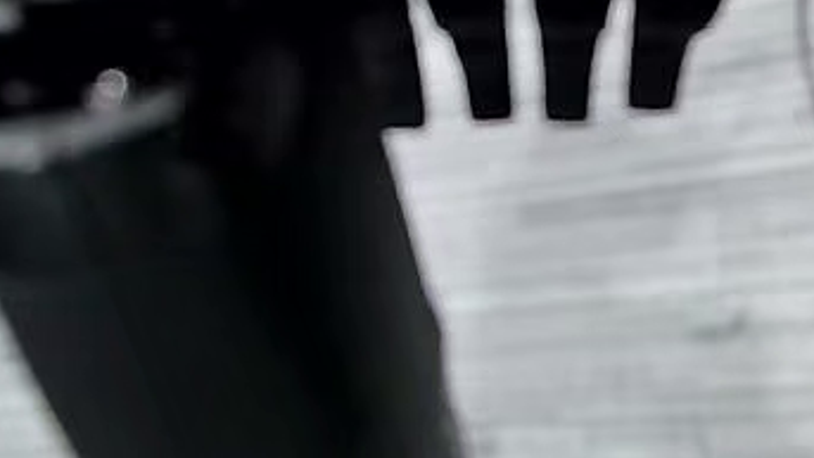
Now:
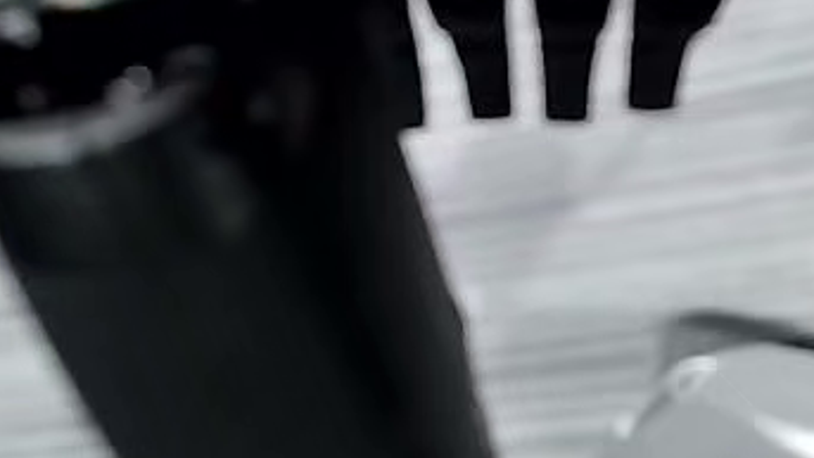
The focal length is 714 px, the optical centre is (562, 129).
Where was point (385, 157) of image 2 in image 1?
on the gripper
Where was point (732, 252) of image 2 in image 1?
[579, 363]
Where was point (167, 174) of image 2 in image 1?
on the gripper
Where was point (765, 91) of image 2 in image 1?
[622, 202]
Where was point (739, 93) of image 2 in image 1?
[598, 203]
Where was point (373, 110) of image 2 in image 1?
on the gripper
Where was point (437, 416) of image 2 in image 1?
on the gripper
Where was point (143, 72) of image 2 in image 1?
on the gripper
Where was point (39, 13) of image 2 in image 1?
on the gripper
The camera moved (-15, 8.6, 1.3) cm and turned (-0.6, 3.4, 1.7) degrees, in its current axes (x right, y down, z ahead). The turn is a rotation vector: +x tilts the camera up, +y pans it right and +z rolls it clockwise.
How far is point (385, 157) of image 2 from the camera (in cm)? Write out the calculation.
In image 1: it moves with the camera, so can't triangulate
Estimated depth ~ 6.5 cm
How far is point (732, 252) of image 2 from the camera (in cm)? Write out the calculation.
In image 1: (579, 363)
Lens distortion: small
Corrected for the turn = (579, 363) rotated by (0.6, -3.4, -1.7) degrees = (543, 355)
Shift in x = 543 - 732 = -189 px
Pixels from centre = 543 - 562 = -19 px
Depth = (focal length * move right - pixels from centre * move ahead) / shift = (714 * (-15) - (-19) * 1.3) / (-189) = (-10710 - (-24.7)) / (-189) = -10685.3 / (-189) = 56.5 cm
